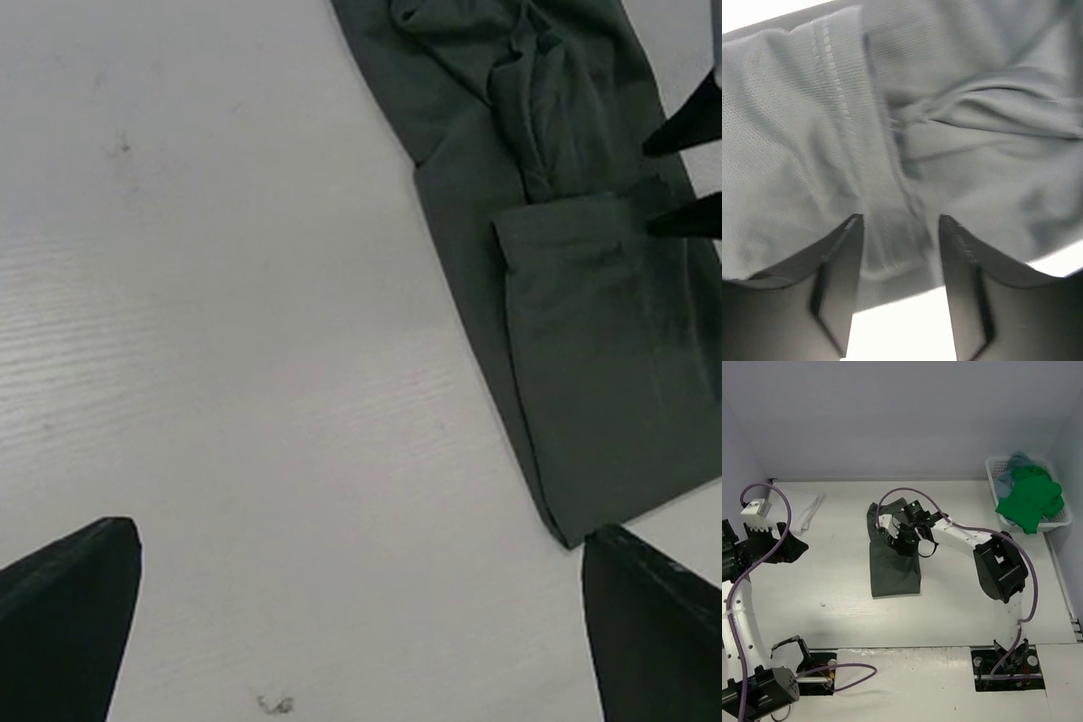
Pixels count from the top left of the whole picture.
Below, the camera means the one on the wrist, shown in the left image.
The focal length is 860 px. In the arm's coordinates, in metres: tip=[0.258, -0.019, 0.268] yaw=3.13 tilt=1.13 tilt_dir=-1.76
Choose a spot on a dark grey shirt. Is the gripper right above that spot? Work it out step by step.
Dark grey shirt: pixel (613, 341)
Where the gripper would land: (179, 593)
Offset right in the picture ≈ 0.223 m
Offset up in the picture ≈ 0.140 m
Picture right, in the arm's axes = (cos(yaw), sin(yaw)) = (cos(3.13), sin(3.13)) = (-1.000, 0.012)
Picture up, in the arm's axes = (-sin(yaw), cos(yaw)) = (-0.012, -1.000)
Move = offset right × picture right + offset up × picture up = 0.223 × (-1.000, 0.012) + 0.140 × (-0.012, -1.000) = (-0.225, -0.137) m
Goal = tip + move = (0.258, -0.019) + (-0.225, -0.137) = (0.033, -0.156) m
Distance to move = √((-0.225)² + (-0.137)²) = 0.263 m
Lined up (within 0.02 m)? 0.263 ≥ 0.02, so no
